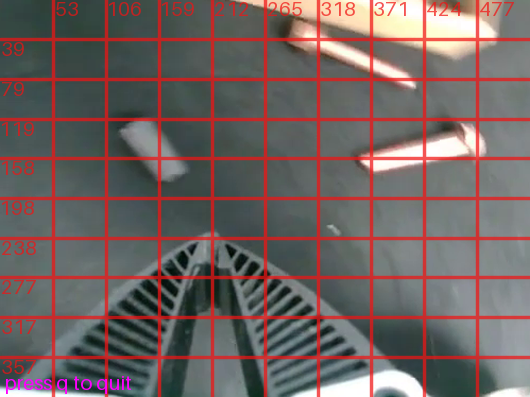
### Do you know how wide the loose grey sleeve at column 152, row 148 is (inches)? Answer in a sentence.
That'd be about 0.8 inches.

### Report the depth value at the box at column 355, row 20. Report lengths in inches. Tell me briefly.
11.2 inches.

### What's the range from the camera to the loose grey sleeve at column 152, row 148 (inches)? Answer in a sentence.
It's roughly 10.6 inches from the lens.

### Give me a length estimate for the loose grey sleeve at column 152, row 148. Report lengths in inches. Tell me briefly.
Around 1.6 inches, longest side.

